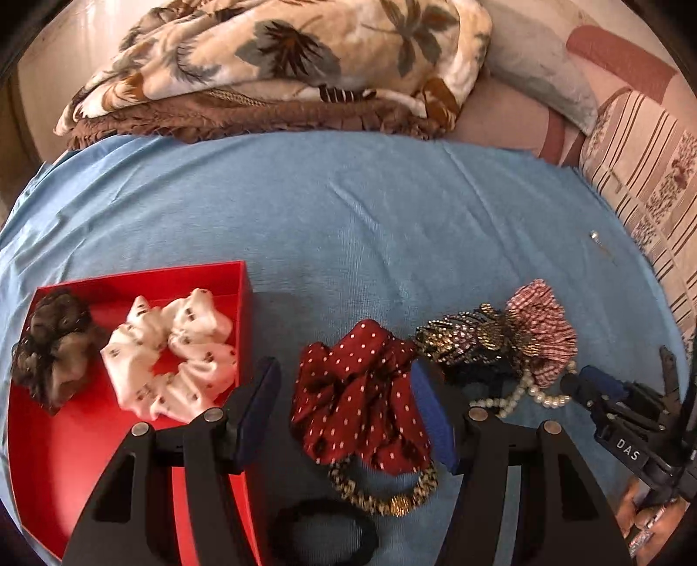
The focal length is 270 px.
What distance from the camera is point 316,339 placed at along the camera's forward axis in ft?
0.577

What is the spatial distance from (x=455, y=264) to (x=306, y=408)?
7.04 inches

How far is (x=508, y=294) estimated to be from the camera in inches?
8.41

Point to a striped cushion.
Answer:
(654, 174)

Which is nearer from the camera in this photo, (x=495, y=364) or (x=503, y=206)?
(x=495, y=364)

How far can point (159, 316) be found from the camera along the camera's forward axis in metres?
0.131

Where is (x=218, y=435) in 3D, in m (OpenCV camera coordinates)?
(-0.040, 0.045, 0.069)

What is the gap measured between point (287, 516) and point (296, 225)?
222 mm

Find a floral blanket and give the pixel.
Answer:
(279,57)

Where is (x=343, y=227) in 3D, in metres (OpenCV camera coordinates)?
(-0.003, -0.057, 0.235)

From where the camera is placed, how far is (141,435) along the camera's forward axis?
5.7cm

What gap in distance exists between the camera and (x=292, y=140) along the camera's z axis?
1.074 ft

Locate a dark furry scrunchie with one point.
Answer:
[55, 344]

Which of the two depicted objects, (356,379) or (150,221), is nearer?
(356,379)

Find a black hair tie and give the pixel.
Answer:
(327, 531)

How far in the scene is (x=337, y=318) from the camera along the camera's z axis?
0.611 feet

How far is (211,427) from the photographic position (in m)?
0.069

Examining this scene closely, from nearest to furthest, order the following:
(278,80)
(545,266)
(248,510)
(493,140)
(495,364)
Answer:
(248,510) < (495,364) < (545,266) < (278,80) < (493,140)

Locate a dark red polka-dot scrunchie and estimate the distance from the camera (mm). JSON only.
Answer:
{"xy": [362, 401], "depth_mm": 117}

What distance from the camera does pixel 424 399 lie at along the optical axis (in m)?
0.091

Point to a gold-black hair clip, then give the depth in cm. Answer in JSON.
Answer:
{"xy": [466, 335], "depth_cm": 14.8}

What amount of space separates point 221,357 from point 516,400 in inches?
7.63

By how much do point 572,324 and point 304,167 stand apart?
344mm
